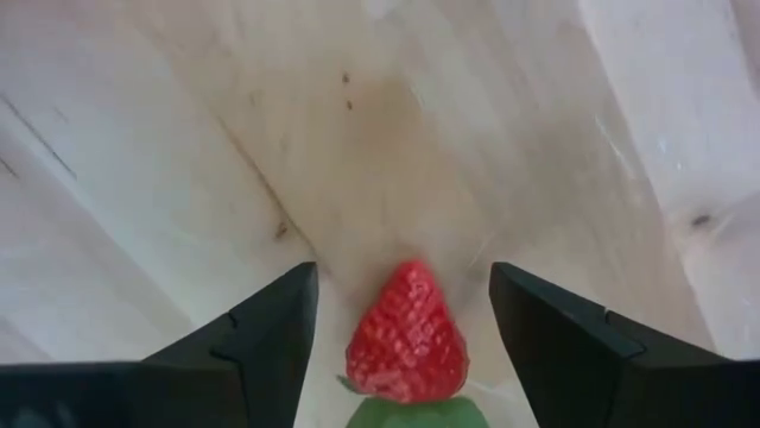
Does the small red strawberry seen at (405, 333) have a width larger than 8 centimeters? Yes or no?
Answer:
No.
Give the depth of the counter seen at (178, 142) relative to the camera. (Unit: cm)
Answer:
9.9 centimeters.
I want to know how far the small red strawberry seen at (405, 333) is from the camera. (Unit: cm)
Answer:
10.0 centimeters.
